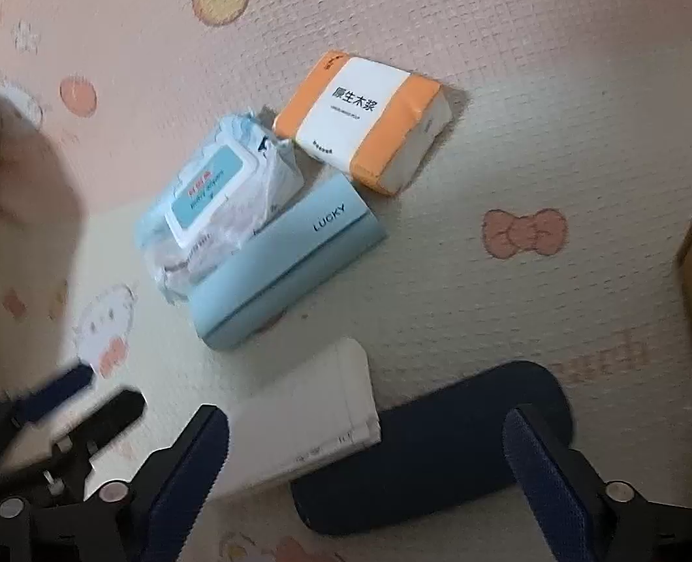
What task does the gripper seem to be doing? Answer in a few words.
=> Reaching toward items to pick up
Depth to the dark navy oval case at (435, 444), please.
=> 7.3 in
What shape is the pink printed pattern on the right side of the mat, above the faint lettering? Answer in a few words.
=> A bow
Find the distance between the surface at (437, 25) and the surface at (367, 72).
=> 3.0 in
Let me check the distance from the surface at (644, 486) to the dark navy oval case at (435, 444).
=> 4.7 in
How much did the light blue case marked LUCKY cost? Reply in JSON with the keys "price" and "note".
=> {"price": null, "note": "The photo doesn't show what the case cost, so I can't tell."}
